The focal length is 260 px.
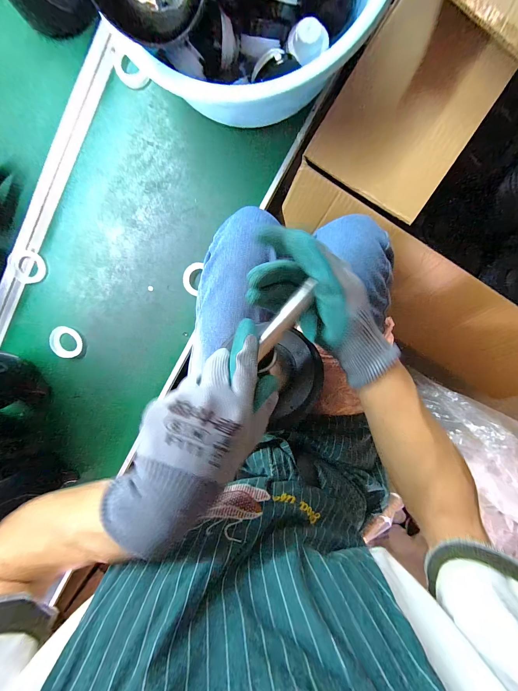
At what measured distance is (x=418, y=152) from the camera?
1.314 feet

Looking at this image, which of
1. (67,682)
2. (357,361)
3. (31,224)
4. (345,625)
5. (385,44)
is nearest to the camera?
(67,682)

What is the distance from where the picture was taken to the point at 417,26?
372mm

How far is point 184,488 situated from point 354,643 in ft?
0.462

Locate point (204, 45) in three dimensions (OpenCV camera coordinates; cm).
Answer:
(-7.7, -42.4, 37.2)

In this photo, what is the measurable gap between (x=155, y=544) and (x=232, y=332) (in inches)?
9.95

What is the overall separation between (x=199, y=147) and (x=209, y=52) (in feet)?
0.374

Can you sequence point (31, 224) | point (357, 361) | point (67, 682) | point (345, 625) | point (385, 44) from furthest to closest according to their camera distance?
point (31, 224) > point (385, 44) > point (357, 361) > point (345, 625) > point (67, 682)

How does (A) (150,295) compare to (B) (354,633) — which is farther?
(A) (150,295)

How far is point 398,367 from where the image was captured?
0.268m

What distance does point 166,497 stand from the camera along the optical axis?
17.4 cm

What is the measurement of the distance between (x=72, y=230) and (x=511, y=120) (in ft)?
2.598

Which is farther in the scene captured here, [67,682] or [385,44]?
[385,44]

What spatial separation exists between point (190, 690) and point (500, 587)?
0.229m

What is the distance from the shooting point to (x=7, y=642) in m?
0.182

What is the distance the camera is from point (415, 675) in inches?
5.84

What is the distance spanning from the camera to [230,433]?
18.0 centimetres

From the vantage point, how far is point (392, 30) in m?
0.374

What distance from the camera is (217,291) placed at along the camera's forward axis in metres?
0.365

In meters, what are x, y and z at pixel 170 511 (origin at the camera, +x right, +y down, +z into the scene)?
(-0.058, 0.109, 0.174)

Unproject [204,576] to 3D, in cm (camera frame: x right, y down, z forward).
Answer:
(-3.9, 16.5, 18.8)

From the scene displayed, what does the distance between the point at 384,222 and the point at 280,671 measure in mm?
504

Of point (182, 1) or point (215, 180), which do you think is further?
point (215, 180)
